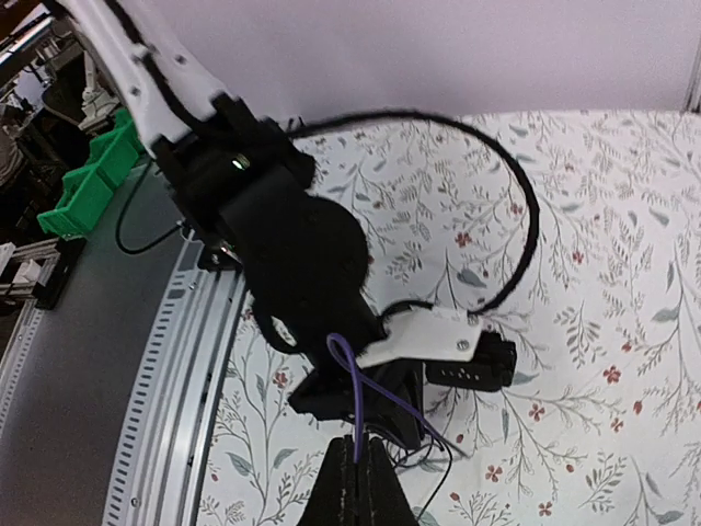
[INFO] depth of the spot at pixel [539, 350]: 12 inches
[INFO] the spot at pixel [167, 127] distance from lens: 8 inches
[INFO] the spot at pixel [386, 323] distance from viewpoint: 10 inches
